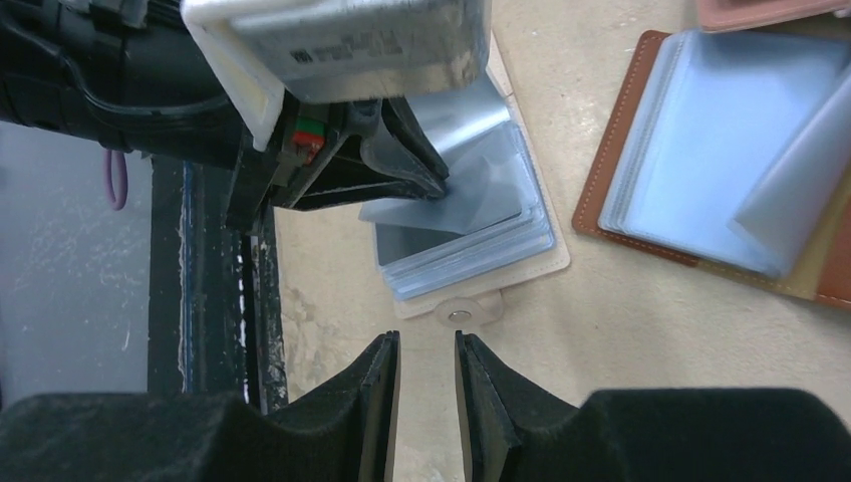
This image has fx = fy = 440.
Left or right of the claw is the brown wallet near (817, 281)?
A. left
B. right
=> B. right
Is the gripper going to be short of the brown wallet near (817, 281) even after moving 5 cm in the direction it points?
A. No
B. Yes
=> A. No
